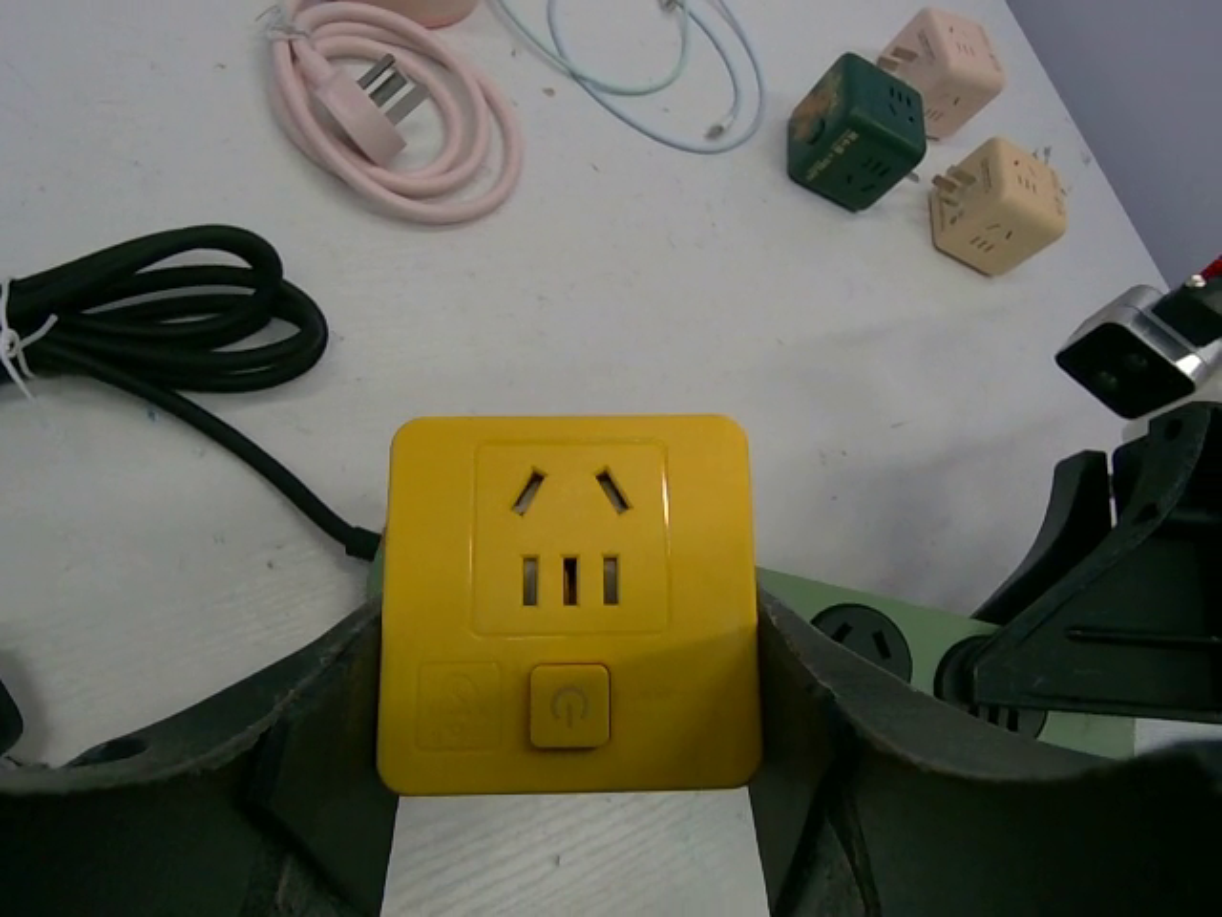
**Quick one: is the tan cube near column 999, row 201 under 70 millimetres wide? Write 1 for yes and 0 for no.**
0

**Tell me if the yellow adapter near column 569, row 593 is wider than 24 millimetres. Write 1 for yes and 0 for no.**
1

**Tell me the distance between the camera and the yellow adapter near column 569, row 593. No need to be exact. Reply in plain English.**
It's 115 millimetres away.

